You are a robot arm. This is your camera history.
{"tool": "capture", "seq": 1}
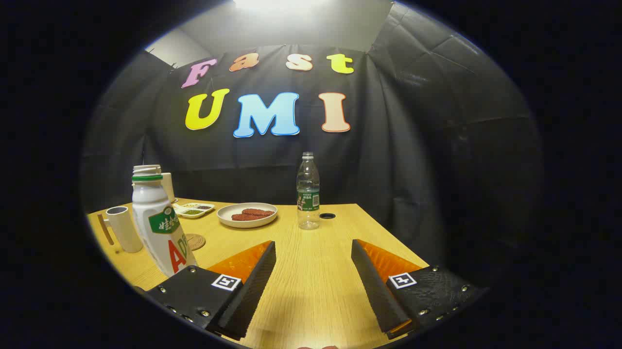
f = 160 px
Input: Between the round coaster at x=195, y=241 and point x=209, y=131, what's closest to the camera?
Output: round coaster at x=195, y=241
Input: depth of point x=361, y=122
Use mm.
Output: 839
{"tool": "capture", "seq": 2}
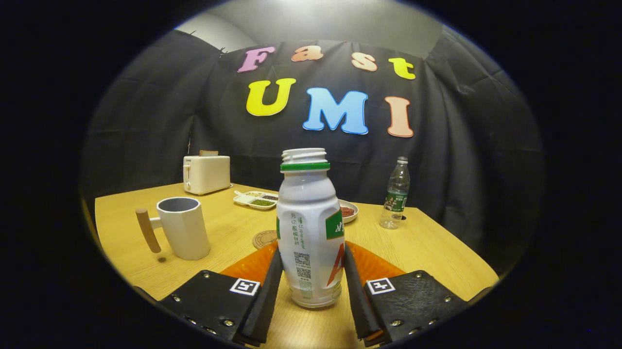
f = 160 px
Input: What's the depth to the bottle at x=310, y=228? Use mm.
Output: 99
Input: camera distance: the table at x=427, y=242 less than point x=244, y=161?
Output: Yes.
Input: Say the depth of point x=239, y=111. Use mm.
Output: 796
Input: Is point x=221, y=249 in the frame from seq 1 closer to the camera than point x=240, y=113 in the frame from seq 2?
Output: Yes.
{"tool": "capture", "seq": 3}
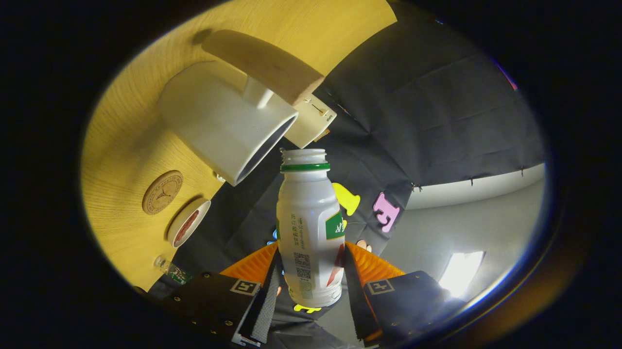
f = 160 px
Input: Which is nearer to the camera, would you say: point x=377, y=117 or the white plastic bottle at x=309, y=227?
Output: white plastic bottle at x=309, y=227
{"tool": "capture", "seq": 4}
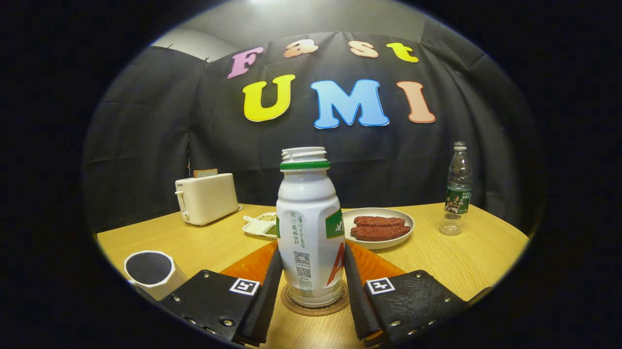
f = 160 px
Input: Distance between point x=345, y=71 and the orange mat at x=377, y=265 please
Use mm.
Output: 818
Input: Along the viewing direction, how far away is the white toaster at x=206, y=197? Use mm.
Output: 420
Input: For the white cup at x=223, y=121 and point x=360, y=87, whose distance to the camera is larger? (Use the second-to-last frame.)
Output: point x=360, y=87
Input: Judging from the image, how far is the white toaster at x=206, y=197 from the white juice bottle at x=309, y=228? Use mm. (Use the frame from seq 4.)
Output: 465
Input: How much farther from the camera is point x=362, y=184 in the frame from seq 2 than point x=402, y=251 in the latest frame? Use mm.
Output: 563
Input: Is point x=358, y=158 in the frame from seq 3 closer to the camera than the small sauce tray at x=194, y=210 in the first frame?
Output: No.
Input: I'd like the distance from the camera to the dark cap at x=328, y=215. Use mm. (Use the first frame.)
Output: 511
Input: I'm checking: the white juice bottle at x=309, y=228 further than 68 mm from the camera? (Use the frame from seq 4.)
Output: Yes.
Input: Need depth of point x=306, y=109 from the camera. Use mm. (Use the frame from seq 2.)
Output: 762
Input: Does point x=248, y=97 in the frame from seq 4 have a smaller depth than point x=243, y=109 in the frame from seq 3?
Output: No.
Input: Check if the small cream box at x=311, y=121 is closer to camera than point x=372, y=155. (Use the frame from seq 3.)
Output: Yes.
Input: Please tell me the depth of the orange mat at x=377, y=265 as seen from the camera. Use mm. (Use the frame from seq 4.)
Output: 91
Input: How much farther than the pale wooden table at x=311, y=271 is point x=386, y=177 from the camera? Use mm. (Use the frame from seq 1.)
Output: 615
